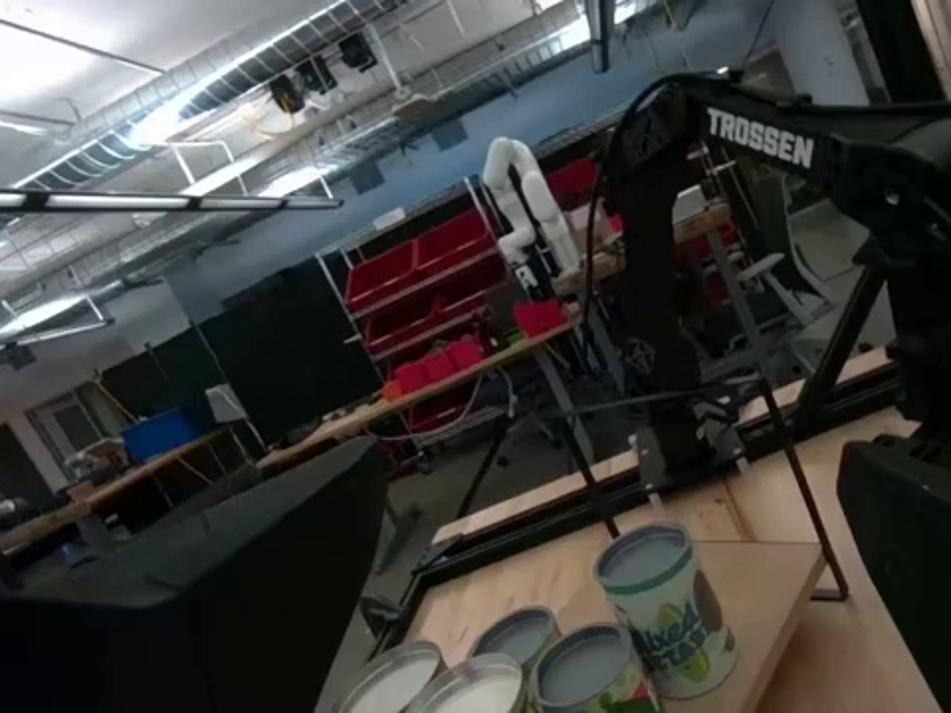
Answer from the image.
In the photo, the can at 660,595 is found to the right of the gripper.
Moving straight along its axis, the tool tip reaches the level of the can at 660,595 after 21 cm.
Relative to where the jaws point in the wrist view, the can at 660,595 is 20 cm down.
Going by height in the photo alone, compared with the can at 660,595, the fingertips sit higher.
